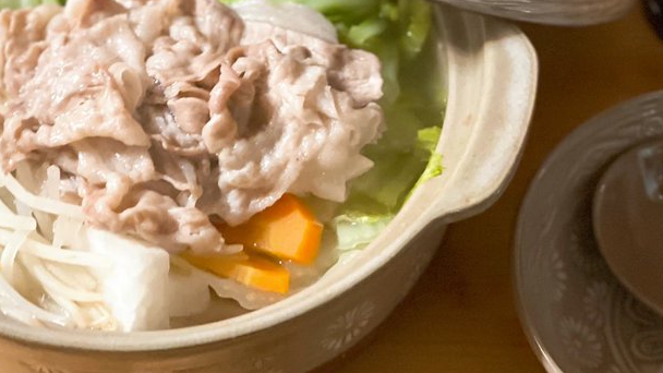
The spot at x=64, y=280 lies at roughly twenty-two inches from the camera.
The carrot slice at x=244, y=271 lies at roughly twenty-one inches from the camera.
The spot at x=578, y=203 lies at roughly twenty-three inches from the camera.
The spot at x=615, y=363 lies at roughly twenty-two inches from the camera.
